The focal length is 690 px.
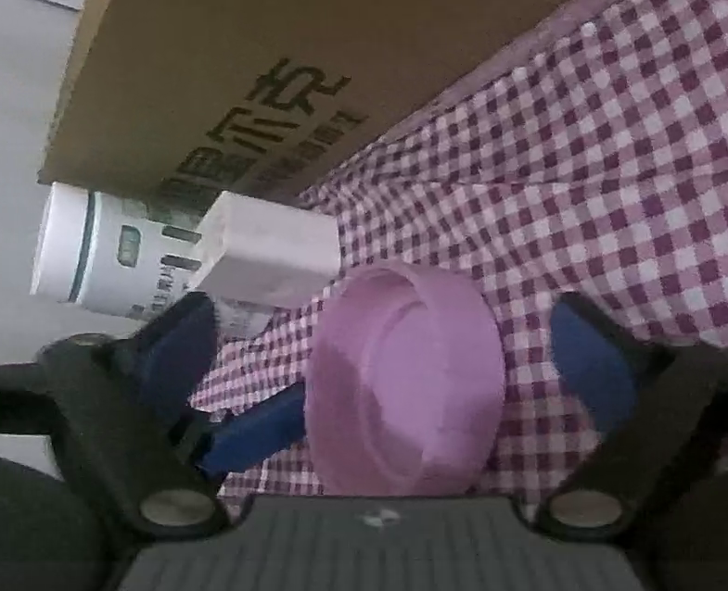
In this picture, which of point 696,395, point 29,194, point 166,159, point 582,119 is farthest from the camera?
point 29,194

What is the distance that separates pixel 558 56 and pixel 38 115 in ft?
4.013

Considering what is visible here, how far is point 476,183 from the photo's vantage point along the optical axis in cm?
20.1

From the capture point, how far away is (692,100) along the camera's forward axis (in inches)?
5.41

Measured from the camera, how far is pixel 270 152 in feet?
0.908

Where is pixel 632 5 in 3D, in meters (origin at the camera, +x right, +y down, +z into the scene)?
(0.069, -0.071, 0.156)

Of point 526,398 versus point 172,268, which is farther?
point 172,268

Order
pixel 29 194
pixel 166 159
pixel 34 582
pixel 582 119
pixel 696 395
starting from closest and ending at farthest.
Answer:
pixel 34 582 → pixel 696 395 → pixel 582 119 → pixel 166 159 → pixel 29 194

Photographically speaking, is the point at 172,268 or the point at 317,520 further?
the point at 172,268

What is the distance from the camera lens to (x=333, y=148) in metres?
0.273

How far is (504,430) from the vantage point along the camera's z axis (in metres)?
0.179

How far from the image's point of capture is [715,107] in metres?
0.132

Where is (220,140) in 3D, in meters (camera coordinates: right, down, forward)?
(-0.057, -0.060, 0.268)

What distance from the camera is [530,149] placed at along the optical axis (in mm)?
185

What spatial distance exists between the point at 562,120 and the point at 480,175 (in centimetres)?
3.5

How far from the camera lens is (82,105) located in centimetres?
24.0

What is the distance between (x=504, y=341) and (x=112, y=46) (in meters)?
0.152

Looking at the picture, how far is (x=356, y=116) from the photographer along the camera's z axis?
248mm

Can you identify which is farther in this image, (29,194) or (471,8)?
(29,194)

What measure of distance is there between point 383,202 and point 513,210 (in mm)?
73

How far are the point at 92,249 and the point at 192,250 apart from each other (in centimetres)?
4.4

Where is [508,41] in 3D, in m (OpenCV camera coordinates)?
(0.045, -0.077, 0.200)
